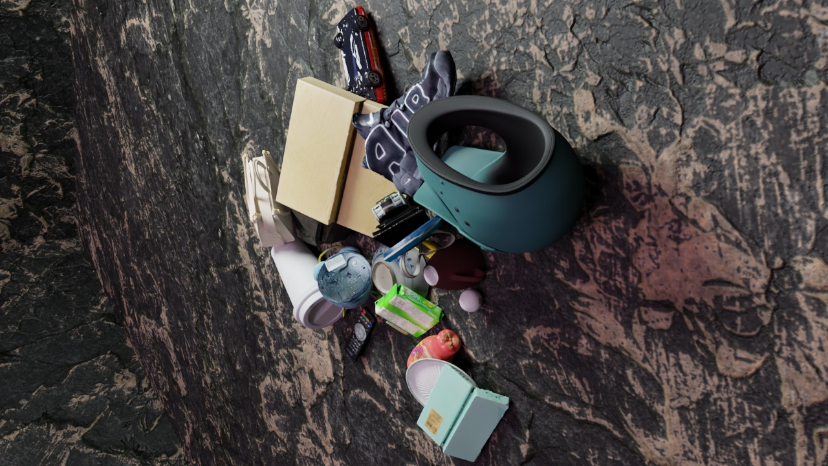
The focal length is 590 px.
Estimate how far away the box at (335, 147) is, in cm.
109.9
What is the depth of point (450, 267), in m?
0.967
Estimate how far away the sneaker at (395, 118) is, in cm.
96.9
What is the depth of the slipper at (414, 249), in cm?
95.2
